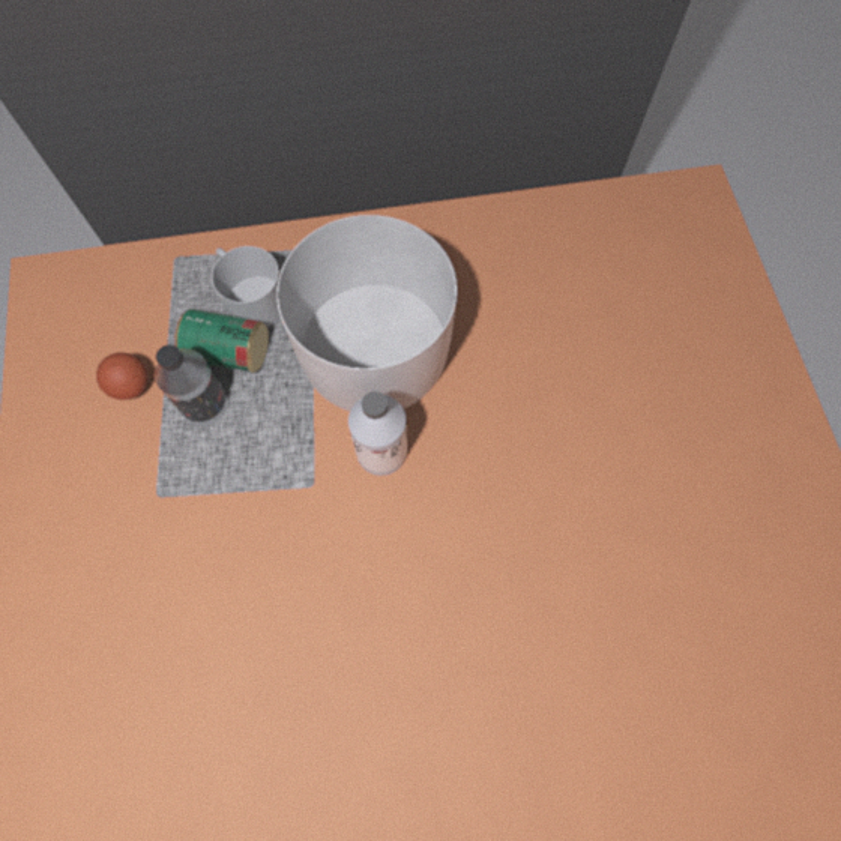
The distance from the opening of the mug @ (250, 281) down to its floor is 3 inches.
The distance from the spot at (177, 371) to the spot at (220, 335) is 4 inches.
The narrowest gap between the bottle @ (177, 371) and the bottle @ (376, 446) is 8 inches.
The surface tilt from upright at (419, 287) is 5°.
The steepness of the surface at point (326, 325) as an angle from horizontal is 0°.
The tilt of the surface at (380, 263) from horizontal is 87°.
